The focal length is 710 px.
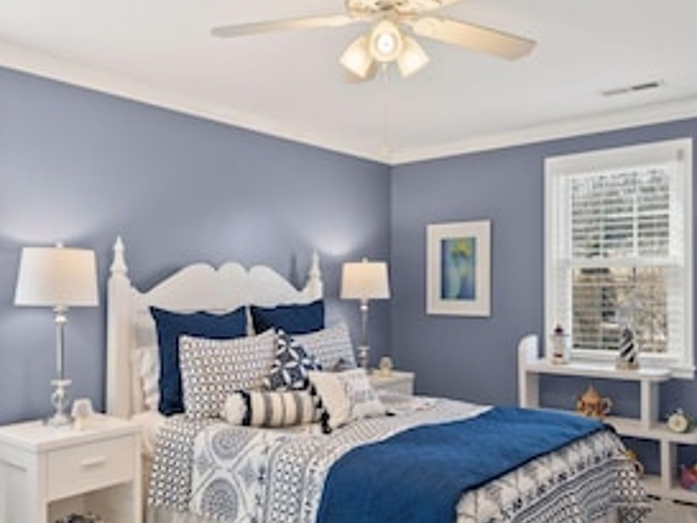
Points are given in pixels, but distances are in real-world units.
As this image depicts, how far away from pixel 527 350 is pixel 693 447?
46.5 inches

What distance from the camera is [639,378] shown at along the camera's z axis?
4.49m

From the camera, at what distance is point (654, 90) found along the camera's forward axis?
4.28 meters

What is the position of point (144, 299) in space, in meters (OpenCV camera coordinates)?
(-1.15, 0.22, 3.98)

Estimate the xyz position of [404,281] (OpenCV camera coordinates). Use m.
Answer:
(0.47, 0.19, 5.97)

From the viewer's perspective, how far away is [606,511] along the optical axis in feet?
10.9

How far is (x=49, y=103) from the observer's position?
3.68 meters

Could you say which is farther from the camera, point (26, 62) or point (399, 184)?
point (399, 184)

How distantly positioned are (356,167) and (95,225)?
95.6 inches

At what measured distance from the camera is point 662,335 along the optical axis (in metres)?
4.71

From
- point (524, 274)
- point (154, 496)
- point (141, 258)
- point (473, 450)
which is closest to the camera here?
point (473, 450)

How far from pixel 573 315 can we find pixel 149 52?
3321 millimetres

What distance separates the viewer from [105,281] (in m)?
3.89

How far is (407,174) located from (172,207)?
2.35m

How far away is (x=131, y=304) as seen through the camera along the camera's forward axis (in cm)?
390

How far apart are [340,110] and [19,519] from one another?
3.02 m

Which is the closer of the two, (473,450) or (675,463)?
(473,450)

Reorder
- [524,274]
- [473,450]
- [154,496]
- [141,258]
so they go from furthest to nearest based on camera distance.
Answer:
[524,274] > [141,258] > [154,496] > [473,450]

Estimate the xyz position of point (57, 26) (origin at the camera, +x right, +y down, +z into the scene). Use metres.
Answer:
(-1.30, -1.04, 3.24)

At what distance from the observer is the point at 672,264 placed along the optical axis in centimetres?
466

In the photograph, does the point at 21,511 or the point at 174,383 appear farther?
the point at 174,383

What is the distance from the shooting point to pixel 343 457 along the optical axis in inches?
111

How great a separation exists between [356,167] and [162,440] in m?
2.97
